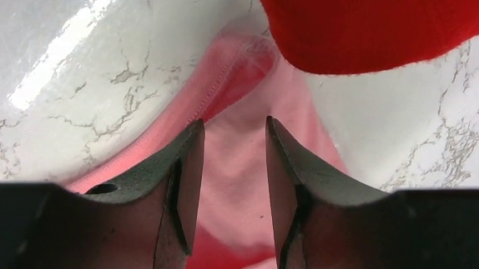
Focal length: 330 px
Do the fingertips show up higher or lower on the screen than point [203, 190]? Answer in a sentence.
In the frame, the fingertips appear higher than point [203, 190].

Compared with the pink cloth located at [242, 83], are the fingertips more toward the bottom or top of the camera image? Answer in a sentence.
The fingertips are closer to the bottom edge than the pink cloth located at [242, 83].

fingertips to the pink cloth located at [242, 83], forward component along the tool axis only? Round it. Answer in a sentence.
The approach-axis offset between the TCP and the pink cloth located at [242, 83] is 0.03 metres.

